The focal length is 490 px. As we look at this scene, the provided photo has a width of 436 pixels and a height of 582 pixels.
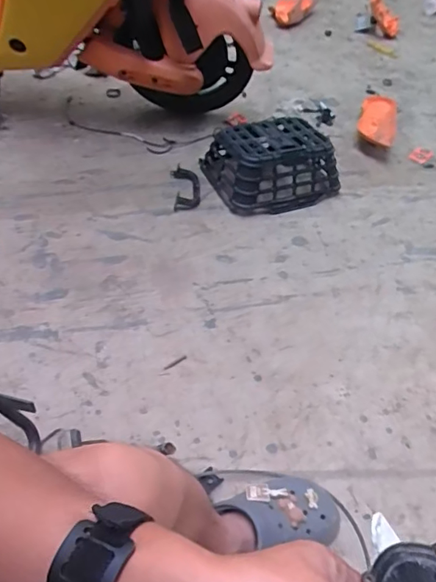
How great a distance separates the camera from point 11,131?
1.248 m

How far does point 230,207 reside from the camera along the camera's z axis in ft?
3.837

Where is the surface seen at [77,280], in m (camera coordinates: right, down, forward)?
(-0.287, -0.020, 1.002)

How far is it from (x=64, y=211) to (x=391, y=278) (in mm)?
752

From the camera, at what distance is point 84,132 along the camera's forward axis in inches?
50.77

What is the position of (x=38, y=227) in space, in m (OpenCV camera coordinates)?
(-0.399, -0.141, 1.090)

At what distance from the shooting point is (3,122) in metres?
1.250

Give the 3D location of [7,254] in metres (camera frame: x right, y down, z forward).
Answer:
(-0.444, -0.076, 1.037)

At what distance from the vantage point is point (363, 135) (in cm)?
145.3

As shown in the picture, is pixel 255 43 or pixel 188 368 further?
pixel 255 43

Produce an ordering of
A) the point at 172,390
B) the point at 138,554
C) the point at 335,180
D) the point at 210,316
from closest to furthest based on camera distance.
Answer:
the point at 138,554 → the point at 172,390 → the point at 210,316 → the point at 335,180

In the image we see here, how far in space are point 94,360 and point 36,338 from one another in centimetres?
11.8

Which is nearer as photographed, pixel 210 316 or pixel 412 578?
pixel 412 578

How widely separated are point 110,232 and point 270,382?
1.634 ft

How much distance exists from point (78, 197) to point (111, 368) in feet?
1.511

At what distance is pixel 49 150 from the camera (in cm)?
124.4

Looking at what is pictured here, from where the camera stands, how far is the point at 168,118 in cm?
140.5

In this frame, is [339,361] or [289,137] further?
[289,137]

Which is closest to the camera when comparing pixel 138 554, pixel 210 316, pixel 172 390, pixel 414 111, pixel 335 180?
pixel 138 554

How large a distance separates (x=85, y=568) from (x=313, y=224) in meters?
1.047

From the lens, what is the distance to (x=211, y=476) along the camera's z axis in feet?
2.495

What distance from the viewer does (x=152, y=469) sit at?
35.6 cm

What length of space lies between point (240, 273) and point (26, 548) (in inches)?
33.15
